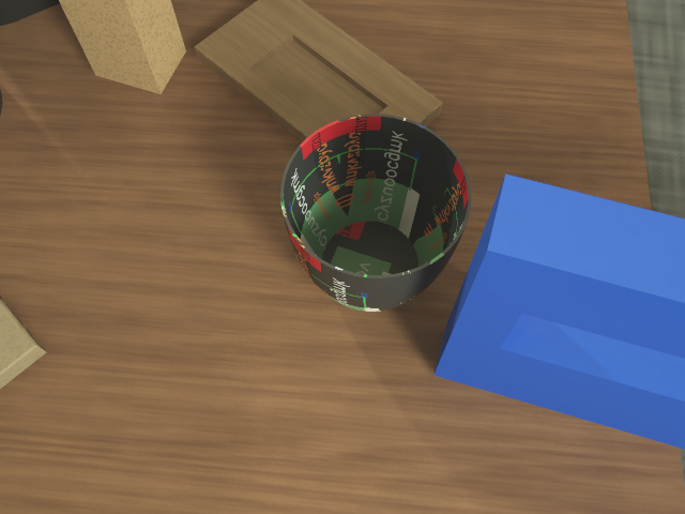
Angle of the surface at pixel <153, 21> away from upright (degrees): 0°
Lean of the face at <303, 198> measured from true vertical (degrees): 9°
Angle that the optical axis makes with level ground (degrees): 64°
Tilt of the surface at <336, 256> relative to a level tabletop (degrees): 0°
